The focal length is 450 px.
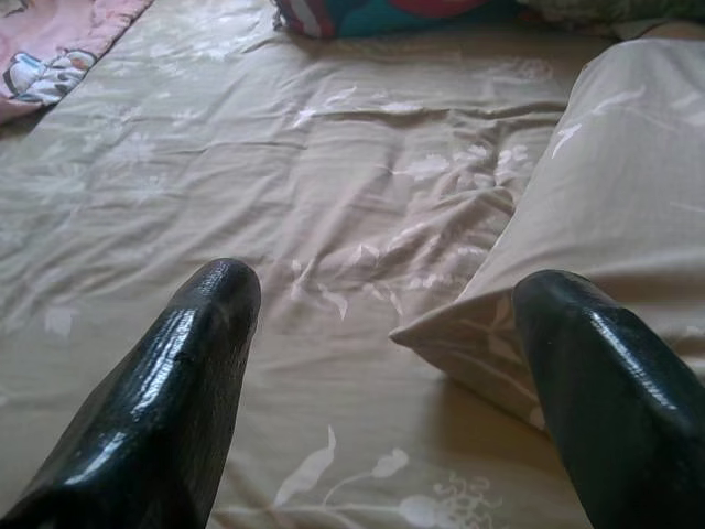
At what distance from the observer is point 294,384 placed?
409 millimetres

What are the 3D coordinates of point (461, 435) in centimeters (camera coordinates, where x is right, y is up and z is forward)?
(8.8, -14.4, 37.1)

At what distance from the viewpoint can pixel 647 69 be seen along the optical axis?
1.893 feet

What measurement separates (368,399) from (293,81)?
2.047ft

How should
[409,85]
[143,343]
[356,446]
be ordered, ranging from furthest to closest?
[409,85]
[356,446]
[143,343]

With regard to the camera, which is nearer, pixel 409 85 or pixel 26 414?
pixel 26 414

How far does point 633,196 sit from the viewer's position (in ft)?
1.339

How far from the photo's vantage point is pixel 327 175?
0.622 m

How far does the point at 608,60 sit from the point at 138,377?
76.8 centimetres

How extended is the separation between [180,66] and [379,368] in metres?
0.747

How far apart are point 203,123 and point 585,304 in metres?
0.744

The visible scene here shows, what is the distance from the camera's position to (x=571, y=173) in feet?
1.493

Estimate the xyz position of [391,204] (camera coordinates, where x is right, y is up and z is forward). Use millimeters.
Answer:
(46, 80, 583)

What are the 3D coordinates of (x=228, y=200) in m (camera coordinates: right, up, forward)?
(-0.170, 0.087, 0.587)

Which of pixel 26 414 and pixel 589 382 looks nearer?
pixel 589 382

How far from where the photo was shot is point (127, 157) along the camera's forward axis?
661mm

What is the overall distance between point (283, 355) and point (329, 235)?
16.8cm

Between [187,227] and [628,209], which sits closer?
[628,209]

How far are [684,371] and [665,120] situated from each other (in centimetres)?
56.1

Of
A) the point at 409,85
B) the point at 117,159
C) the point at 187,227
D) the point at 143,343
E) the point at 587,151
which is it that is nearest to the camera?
the point at 143,343

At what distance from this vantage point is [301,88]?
78.7 centimetres

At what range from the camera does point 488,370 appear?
373 mm

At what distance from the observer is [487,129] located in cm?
68.7
